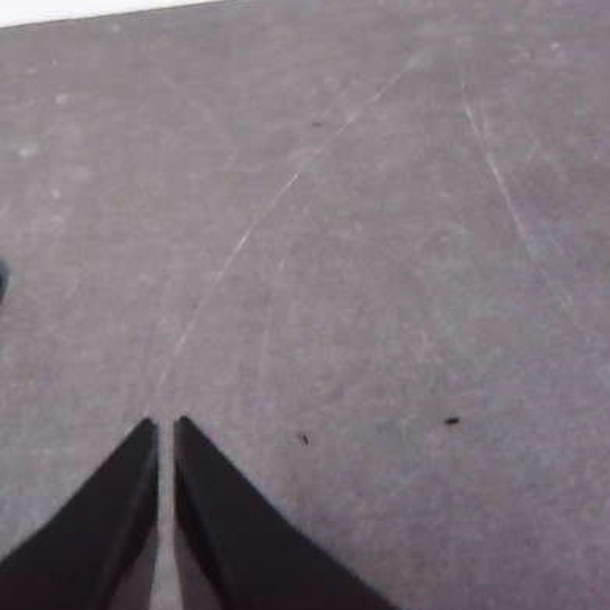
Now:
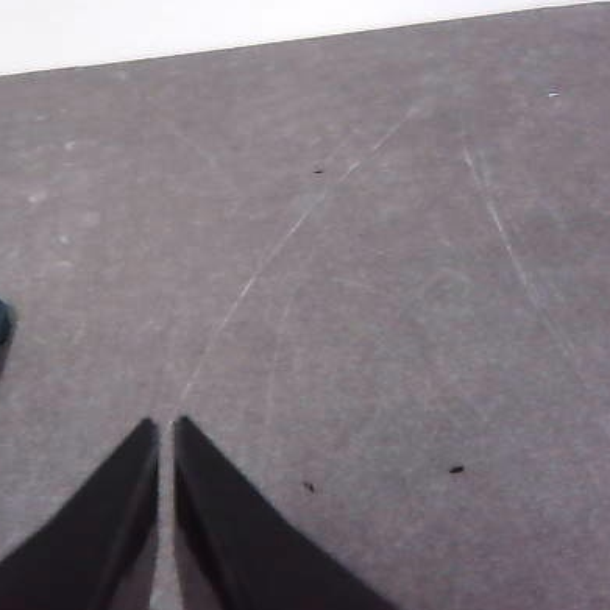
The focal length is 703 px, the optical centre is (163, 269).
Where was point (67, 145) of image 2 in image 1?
[59, 99]
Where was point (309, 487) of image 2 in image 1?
[303, 439]
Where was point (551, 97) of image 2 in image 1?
[553, 48]
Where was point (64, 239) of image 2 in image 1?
[56, 193]
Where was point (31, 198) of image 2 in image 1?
[23, 153]
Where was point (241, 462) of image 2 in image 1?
[234, 414]
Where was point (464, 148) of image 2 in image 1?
[464, 100]
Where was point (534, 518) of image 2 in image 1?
[529, 468]
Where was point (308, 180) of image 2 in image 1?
[305, 133]
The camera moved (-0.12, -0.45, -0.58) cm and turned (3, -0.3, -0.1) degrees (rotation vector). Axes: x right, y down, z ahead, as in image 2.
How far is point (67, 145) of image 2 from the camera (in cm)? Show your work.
In image 1: (59, 99)
Lens distortion: small
With the camera's turn undone = (59, 99) rotated by (-3, 0.3, 0.1) degrees = (64, 137)
Disparity in y = 137 - 145 = -8 px, too small to triangulate
Depth ≈ 53.3 cm
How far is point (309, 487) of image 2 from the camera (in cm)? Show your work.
In image 1: (303, 439)
Lens distortion: small
With the camera's turn undone = (303, 439) rotated by (-3, 0.3, 0.1) degrees = (309, 479)
Disparity in y = 479 - 487 = -8 px, too small to triangulate
Depth ≈ 25.4 cm
